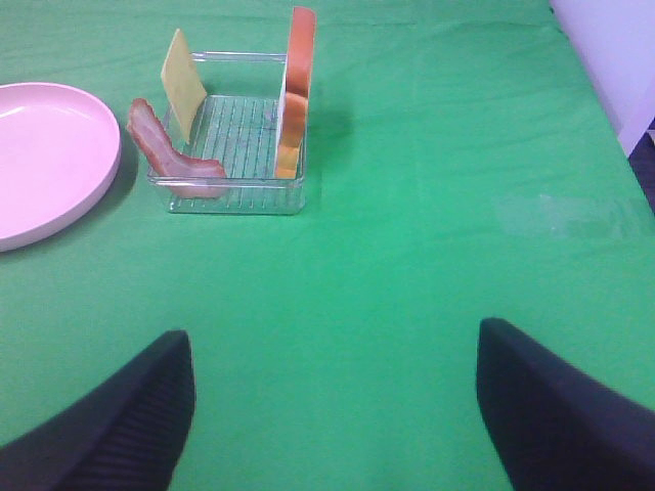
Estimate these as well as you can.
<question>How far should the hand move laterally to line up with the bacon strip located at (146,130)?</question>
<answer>0.143 metres to the left</answer>
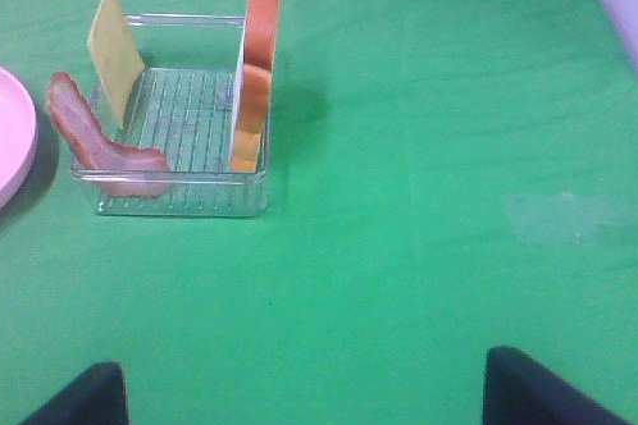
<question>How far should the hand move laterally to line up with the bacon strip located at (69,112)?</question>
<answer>0.143 metres to the left</answer>
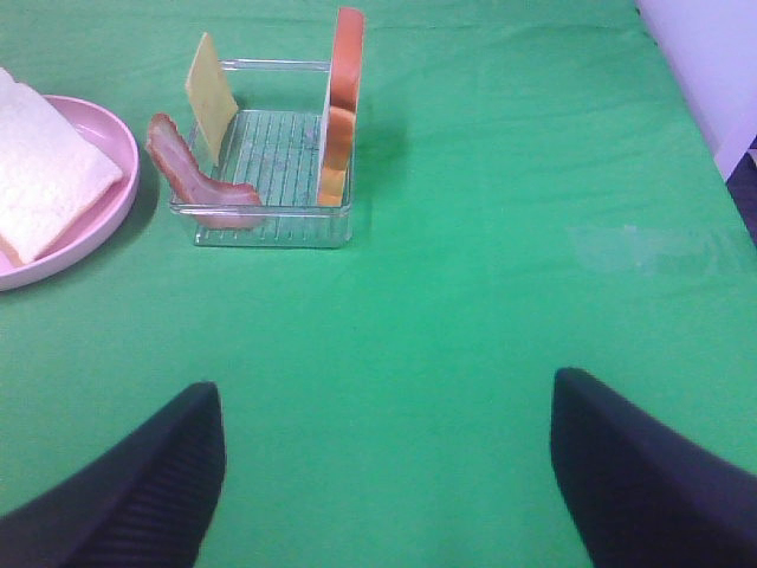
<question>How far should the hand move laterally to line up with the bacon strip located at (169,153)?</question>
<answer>0.143 metres to the left</answer>
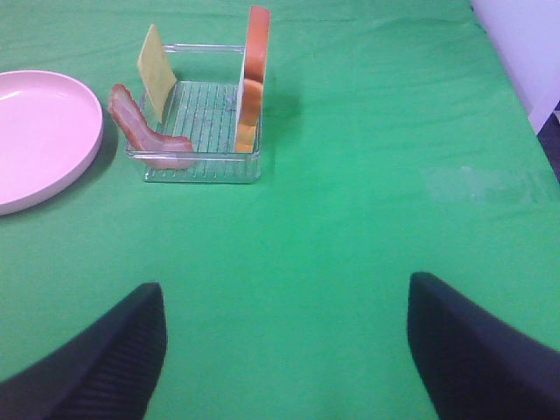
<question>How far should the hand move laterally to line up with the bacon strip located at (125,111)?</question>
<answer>0.143 metres to the left</answer>
